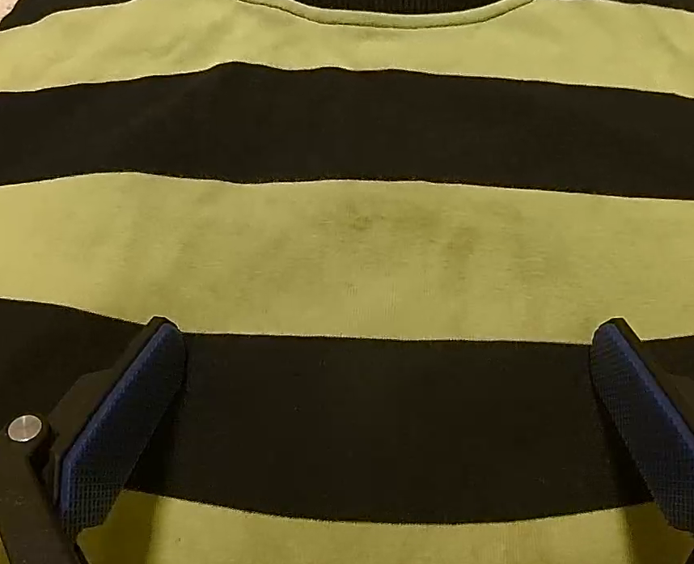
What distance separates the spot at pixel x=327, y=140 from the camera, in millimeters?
I'd estimate 129 millimetres.
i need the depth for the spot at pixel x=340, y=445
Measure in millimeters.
Close to 97 millimetres.
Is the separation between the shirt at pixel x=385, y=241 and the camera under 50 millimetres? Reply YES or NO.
NO.
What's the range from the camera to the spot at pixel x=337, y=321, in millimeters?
Roughly 109 millimetres.
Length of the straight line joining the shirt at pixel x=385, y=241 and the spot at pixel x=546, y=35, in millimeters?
Close to 93 millimetres.
